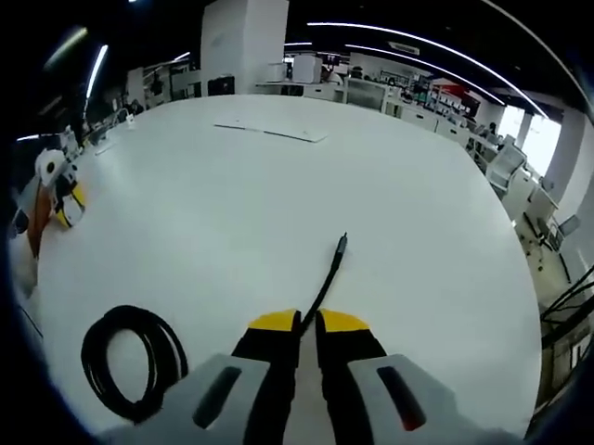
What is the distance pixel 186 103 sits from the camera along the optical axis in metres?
0.921

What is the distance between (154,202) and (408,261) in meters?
0.295

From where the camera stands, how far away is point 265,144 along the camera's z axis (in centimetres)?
32.7

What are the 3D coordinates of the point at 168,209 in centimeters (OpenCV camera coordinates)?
(-16.2, -2.0, 18.5)

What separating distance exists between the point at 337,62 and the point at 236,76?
10.523ft

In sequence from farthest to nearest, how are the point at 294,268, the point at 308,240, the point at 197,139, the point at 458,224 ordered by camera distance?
1. the point at 197,139
2. the point at 458,224
3. the point at 308,240
4. the point at 294,268

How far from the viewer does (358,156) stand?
319 millimetres

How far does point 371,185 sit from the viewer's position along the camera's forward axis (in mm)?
249

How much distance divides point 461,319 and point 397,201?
160 mm

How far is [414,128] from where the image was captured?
620 millimetres

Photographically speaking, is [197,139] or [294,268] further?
[197,139]

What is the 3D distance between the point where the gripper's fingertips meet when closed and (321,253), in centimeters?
4.7

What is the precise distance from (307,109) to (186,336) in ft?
2.228

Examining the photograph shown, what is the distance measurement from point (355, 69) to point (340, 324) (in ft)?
15.858

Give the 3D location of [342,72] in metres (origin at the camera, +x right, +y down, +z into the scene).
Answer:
(0.954, -4.205, 4.084)

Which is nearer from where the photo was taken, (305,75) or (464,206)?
(464,206)

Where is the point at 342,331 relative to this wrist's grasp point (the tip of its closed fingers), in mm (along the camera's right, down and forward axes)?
(5, -7, -47)

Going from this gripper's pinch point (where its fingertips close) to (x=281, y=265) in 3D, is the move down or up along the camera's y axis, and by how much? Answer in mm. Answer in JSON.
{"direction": "up", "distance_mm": 25}

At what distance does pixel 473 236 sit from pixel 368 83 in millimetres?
1906

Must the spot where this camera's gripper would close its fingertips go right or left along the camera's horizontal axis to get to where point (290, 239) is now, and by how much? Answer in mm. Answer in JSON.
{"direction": "left", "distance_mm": 26}

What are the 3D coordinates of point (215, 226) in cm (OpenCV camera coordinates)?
(-8.8, 0.0, 17.2)

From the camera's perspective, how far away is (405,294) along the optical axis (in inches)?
5.36

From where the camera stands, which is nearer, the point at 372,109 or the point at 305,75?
the point at 372,109

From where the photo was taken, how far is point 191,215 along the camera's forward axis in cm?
18.0

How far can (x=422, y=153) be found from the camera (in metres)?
0.395

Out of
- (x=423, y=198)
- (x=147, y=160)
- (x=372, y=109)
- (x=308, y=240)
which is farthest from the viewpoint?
(x=372, y=109)

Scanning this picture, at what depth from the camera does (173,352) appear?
87mm
